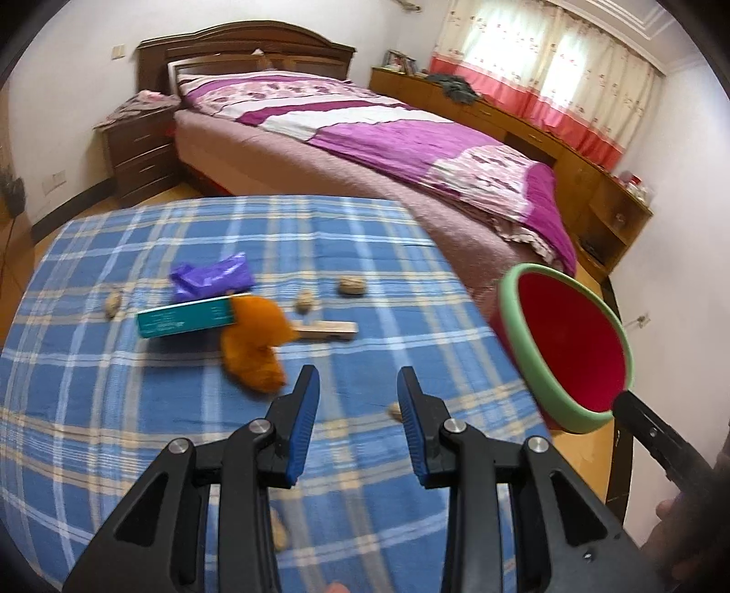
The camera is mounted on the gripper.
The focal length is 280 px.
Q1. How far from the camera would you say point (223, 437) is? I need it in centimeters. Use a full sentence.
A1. Point (223, 437) is at a depth of 15.4cm.

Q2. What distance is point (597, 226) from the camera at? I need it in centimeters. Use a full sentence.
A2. In camera coordinates, point (597, 226) has a depth of 179.9cm.

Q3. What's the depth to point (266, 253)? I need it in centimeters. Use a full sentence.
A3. In this image, the depth of point (266, 253) is roughly 28.1cm.

